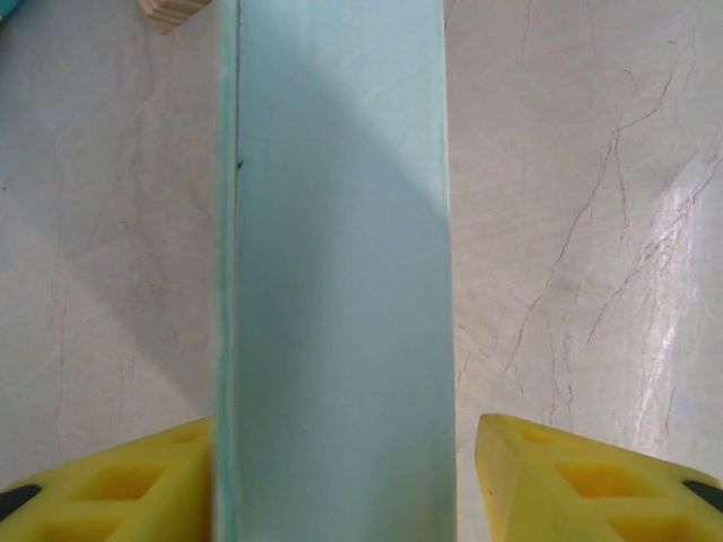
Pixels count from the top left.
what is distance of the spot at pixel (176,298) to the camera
Approx. 7.7 in

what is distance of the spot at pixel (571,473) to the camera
Approx. 2.7 in

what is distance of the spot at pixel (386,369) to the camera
Approx. 3.0 in

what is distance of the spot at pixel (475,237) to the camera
Approx. 7.0 in

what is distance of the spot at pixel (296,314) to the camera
Approx. 2.9 in

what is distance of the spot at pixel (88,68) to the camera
Approx. 8.4 in

